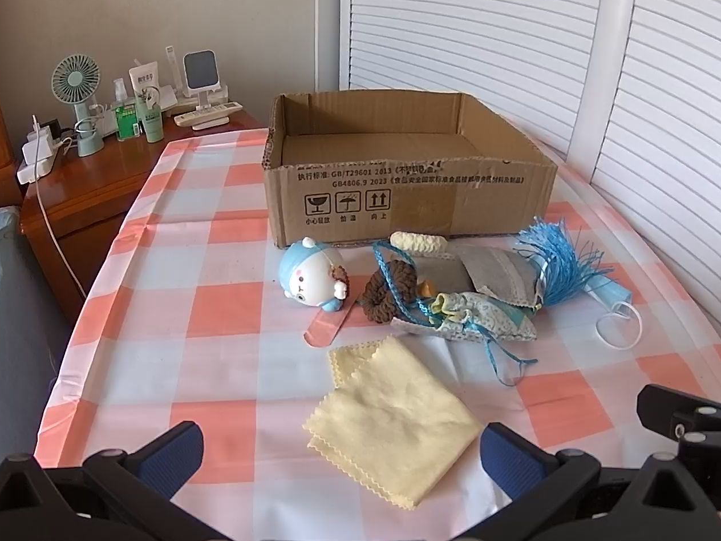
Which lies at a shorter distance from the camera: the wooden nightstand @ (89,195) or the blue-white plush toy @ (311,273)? blue-white plush toy
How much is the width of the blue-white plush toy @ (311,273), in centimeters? 4.8
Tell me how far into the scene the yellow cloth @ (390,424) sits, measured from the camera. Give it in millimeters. 232
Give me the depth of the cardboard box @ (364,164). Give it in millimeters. 299
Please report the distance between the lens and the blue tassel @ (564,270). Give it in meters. 0.285
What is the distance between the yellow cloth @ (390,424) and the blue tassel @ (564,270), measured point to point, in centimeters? 17.7
